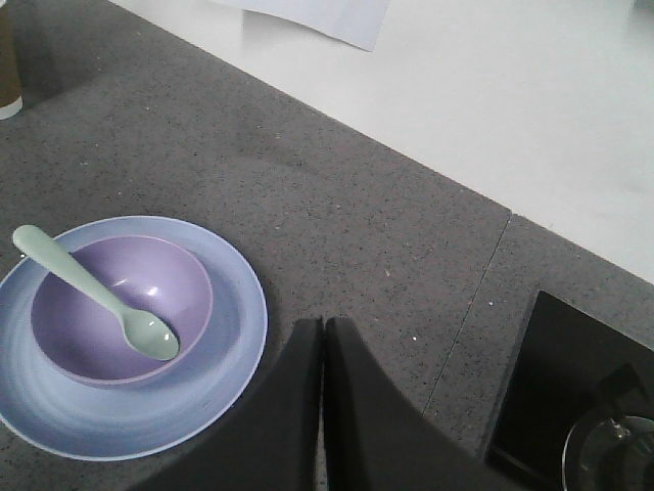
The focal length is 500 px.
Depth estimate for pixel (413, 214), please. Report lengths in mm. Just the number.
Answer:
604
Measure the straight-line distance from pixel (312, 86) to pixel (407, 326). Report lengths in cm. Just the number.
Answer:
35.5
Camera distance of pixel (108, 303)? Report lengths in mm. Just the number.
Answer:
410
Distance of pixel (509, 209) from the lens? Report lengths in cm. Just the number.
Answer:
64.1
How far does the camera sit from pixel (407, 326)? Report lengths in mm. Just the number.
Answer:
496
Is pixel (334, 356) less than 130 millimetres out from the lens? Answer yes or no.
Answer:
yes
